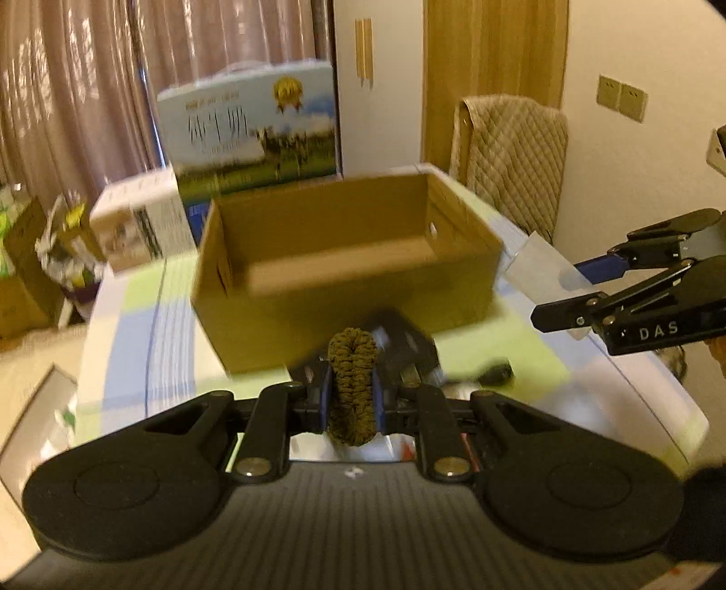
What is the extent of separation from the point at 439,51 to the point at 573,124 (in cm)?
50.5

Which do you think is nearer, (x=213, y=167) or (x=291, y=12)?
(x=213, y=167)

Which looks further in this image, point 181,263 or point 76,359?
point 76,359

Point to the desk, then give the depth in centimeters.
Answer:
(135,344), 41.8 centimeters

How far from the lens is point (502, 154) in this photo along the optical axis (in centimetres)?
79.5

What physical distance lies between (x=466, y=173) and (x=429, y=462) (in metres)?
0.875

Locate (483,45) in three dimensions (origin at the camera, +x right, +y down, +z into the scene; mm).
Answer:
(328, -612, 648)

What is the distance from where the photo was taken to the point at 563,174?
0.908m

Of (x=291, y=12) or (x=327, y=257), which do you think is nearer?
(x=327, y=257)

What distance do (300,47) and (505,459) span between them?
60.28 inches

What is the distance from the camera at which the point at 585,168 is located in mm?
819

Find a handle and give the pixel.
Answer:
[243,66]

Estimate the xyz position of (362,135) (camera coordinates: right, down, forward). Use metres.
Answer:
(0.033, -0.582, 1.204)

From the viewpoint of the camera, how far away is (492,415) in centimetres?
7.9

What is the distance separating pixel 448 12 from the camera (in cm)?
57.5

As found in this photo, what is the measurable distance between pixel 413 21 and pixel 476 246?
0.635 meters

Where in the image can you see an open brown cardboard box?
[345,272]

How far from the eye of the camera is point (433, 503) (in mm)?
50

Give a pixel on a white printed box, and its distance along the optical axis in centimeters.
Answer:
[135, 217], 48.4 centimeters

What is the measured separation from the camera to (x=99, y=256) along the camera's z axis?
0.909 metres

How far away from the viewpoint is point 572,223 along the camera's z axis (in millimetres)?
938
